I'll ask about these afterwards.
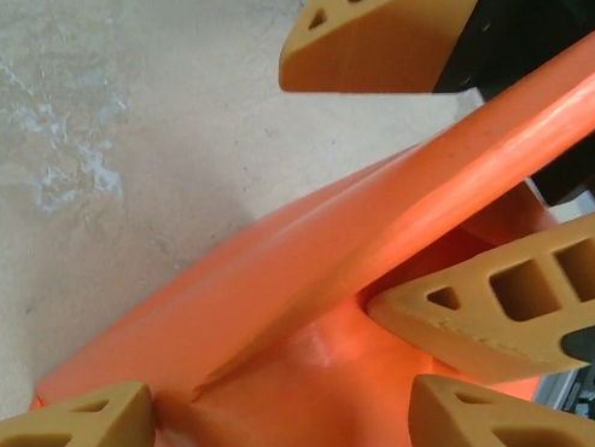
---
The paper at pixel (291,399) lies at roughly 9.1 centimetres from the camera.
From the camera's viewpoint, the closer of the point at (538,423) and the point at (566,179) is the point at (538,423).
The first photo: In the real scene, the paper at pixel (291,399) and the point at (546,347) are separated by 4.9 centimetres, point to point.
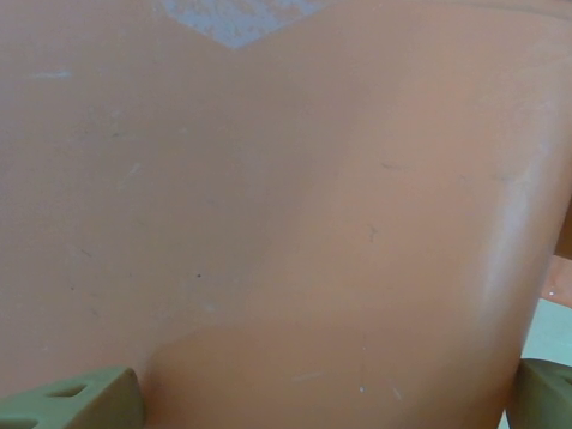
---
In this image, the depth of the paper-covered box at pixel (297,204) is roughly 8.3 centimetres.
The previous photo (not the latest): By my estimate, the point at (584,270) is 9.3 centimetres from the camera.
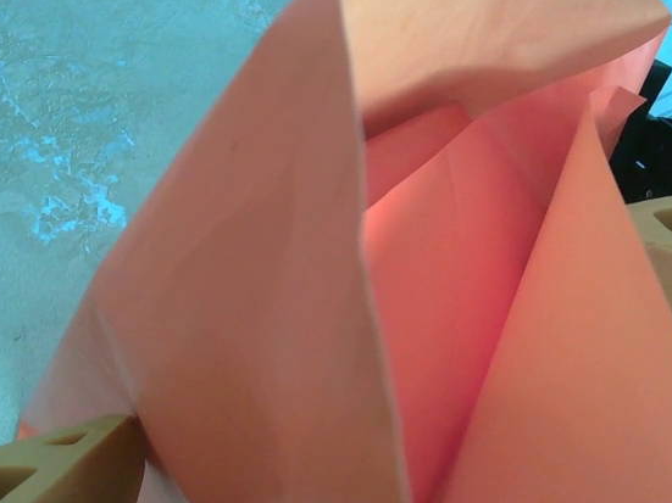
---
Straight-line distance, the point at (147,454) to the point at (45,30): 23.7 centimetres.
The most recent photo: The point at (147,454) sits 9.5 centimetres from the camera.
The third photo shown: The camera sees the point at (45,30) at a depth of 23.8 centimetres.
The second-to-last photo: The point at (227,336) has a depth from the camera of 9.0 centimetres.
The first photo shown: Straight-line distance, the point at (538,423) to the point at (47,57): 24.5 centimetres.
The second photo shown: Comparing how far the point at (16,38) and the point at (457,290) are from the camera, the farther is the point at (16,38).
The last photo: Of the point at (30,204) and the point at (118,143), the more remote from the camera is the point at (118,143).
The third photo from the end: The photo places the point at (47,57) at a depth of 22.2 centimetres.
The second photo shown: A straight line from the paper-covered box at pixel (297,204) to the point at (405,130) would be 2.3 centimetres long.
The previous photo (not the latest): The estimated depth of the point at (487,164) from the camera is 7.1 centimetres.
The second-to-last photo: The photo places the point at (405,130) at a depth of 7.8 centimetres.
